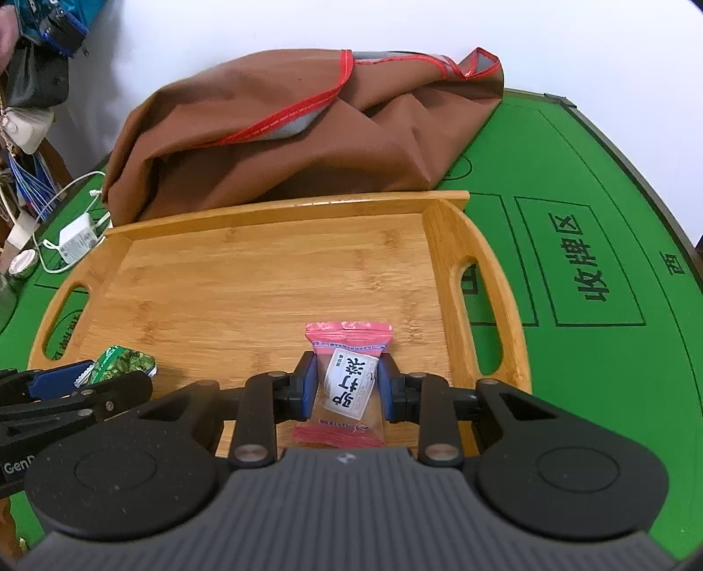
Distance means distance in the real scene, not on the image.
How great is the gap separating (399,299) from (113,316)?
240 mm

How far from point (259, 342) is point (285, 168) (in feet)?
0.455

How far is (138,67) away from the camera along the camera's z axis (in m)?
0.581

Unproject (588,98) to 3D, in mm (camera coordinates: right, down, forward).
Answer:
(537, -404, 494)

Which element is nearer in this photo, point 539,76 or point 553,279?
point 553,279

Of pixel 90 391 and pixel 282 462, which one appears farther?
pixel 90 391

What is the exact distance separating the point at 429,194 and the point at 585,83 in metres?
0.613

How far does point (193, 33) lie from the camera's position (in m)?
0.525

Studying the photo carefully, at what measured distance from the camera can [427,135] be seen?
0.947 ft

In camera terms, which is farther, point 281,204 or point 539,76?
point 539,76

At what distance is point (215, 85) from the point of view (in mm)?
261

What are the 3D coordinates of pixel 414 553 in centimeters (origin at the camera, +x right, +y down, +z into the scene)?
(0.9, 3.8, 3.3)

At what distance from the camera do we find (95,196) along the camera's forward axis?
0.424 meters

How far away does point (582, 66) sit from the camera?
1.463 feet

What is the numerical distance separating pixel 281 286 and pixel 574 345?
21.5cm

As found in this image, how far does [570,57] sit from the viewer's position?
44.1 centimetres

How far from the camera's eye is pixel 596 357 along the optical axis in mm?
176
